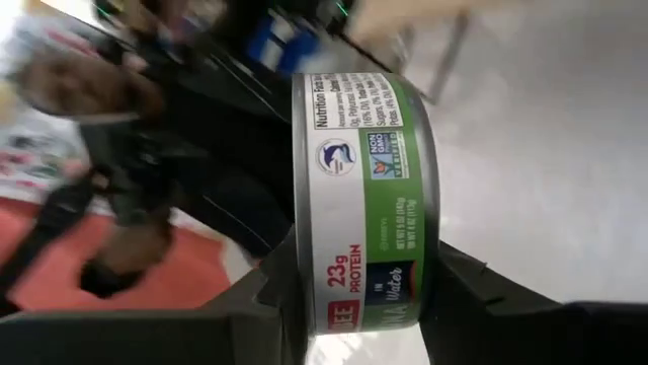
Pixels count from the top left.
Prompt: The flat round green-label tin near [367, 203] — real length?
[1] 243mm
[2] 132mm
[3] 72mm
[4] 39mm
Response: [3]

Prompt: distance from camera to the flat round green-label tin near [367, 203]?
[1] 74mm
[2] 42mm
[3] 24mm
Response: [1]

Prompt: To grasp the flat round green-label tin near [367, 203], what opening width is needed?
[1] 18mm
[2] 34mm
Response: [2]

